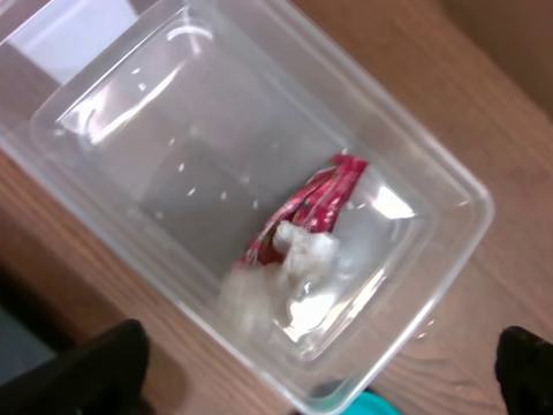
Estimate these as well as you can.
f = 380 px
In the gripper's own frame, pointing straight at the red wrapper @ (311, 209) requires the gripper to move down.
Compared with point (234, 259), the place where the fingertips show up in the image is lower.
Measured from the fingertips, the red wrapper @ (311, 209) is 0.21 metres away.
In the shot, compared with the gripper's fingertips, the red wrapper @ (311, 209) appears higher.
